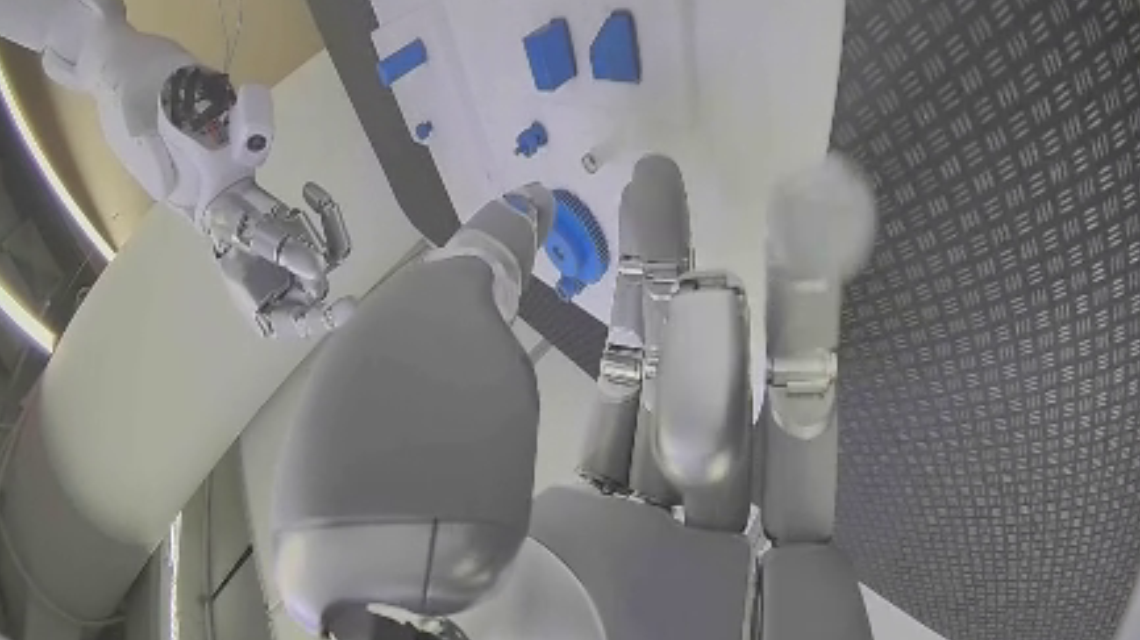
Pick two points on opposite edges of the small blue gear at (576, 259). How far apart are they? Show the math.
Actual span ≈ 6.7 cm
Opposite edges: (576, 196), (576, 296)
Span in pixels = 296 − 196 = 100 px
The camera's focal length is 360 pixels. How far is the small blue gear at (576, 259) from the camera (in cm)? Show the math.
Distance = focal length × actual span ÷ span in pixels = 360 × 6.7 ÷ 100 = 24.1 cm
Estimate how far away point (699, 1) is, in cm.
10.4
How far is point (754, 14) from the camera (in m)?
0.094
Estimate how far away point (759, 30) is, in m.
0.096
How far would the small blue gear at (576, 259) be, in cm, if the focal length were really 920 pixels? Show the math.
Distance = focal length × actual span ÷ span in pixels = 920 × 6.7 ÷ 100 = 61.6 cm
